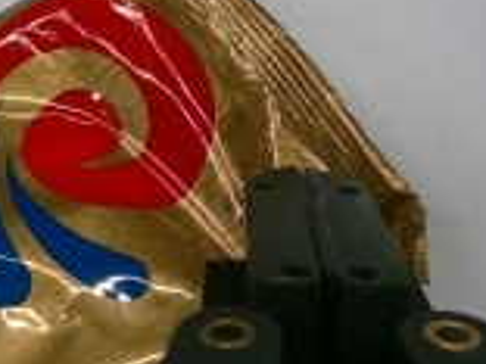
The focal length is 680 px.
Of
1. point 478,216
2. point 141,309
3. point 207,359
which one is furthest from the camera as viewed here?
point 478,216

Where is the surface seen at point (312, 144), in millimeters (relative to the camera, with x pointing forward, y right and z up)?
(110, 11, 6)

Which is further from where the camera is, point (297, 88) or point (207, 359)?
point (297, 88)

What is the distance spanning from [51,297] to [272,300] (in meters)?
0.031

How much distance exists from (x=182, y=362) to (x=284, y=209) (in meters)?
0.032

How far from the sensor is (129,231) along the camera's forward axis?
9.4 cm

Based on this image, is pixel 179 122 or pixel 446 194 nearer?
pixel 179 122

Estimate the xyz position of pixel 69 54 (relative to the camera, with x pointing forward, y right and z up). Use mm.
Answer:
(105, -27, 20)

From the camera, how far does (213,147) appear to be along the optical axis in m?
0.102

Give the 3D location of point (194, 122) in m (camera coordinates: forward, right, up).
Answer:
(0.102, -0.007, 0.009)

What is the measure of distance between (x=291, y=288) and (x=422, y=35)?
0.092m

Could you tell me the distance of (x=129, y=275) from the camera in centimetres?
9.2

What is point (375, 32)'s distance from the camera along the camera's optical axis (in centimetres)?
15.2

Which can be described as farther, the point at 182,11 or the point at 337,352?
the point at 182,11

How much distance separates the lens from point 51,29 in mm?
107

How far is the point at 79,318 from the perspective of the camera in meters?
0.089

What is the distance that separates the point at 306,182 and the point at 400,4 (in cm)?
7.1

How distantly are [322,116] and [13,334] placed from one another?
5.7 centimetres

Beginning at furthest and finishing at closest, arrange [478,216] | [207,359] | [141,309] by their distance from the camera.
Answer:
[478,216] → [141,309] → [207,359]

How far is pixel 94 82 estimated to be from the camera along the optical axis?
0.103 m

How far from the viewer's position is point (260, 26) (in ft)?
0.358

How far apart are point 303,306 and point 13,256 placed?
41 millimetres

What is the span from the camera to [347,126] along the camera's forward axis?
11.0cm
